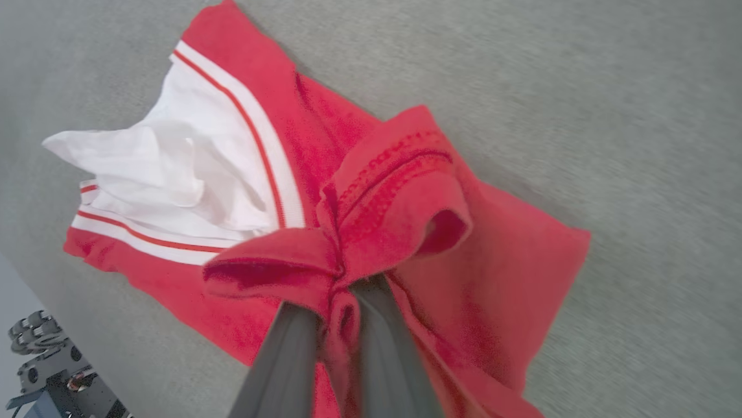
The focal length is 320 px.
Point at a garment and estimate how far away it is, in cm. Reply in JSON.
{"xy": [267, 196], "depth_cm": 17.3}
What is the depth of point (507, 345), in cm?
14.1
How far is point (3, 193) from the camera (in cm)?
28.5
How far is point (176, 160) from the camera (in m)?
0.18
